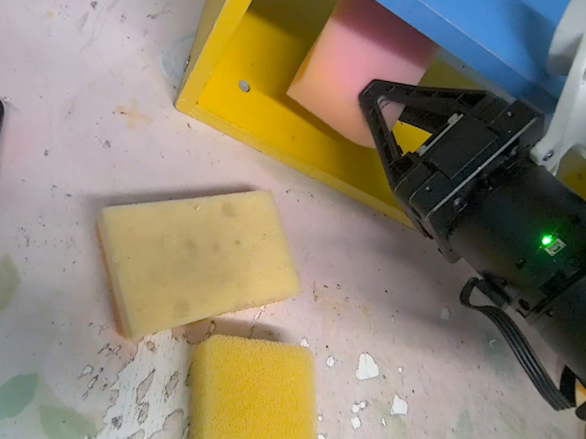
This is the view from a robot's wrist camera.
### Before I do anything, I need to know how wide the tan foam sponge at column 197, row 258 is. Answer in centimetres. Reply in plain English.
The tan foam sponge at column 197, row 258 is approximately 6.8 centimetres in width.

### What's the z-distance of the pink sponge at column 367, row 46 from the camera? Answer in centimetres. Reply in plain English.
In camera coordinates, the pink sponge at column 367, row 46 has a depth of 26.3 centimetres.

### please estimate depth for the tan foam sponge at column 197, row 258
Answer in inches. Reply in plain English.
The depth of the tan foam sponge at column 197, row 258 is 10.2 inches.

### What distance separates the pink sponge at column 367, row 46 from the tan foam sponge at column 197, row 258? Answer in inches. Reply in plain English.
The pink sponge at column 367, row 46 and the tan foam sponge at column 197, row 258 sit about 6.1 inches from each other.

